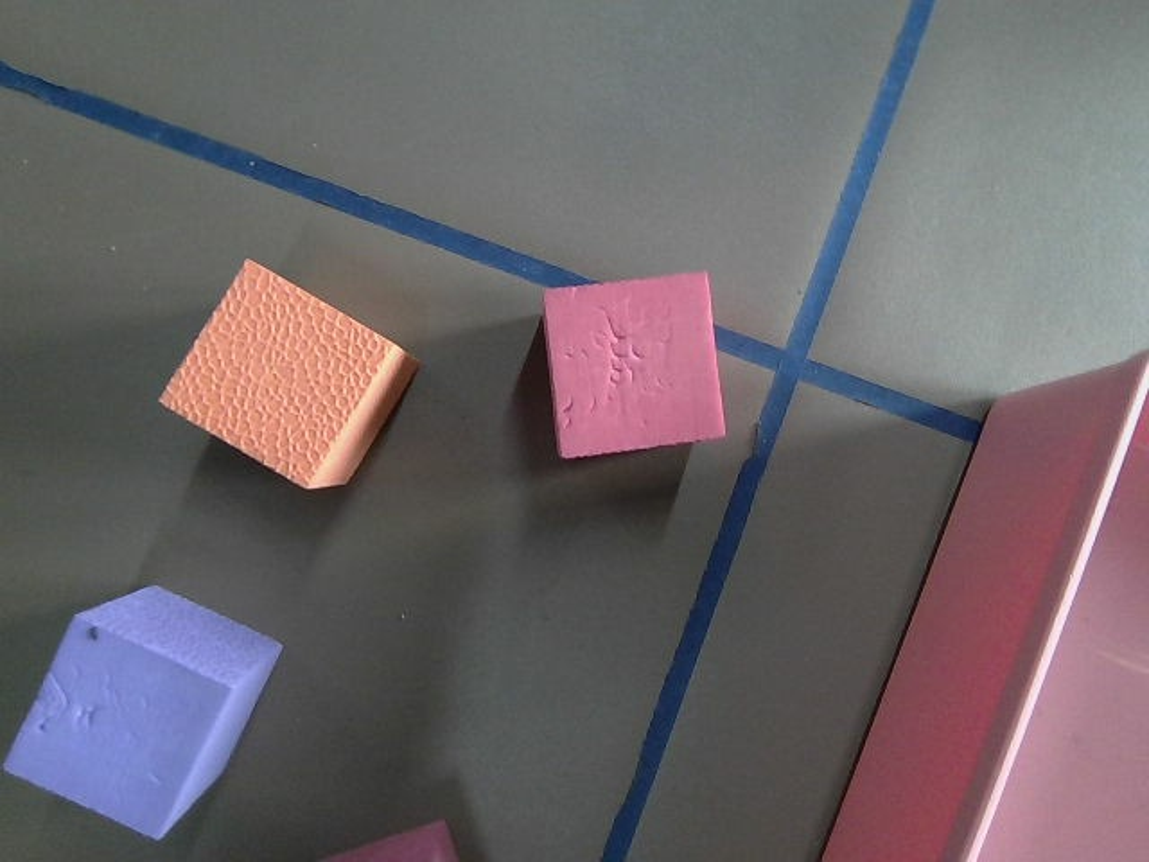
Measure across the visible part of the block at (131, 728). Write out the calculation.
Actual span ≈ 8.1 cm
Endpoints: (94, 808), (191, 602)
Apparent span = √((191 − 94)² + (808 − 602)²) = 228 px
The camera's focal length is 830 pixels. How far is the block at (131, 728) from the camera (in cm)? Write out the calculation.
Depth = focal length × actual span ÷ apparent span = 830 × 8.1 ÷ 228 = 29.5 cm
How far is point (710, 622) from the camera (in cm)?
35.5
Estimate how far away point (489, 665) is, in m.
0.351
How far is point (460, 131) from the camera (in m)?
0.355
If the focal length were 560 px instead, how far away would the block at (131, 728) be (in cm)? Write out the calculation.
Depth = focal length × actual span ÷ apparent span = 560 × 8.1 ÷ 228 = 19.9 cm
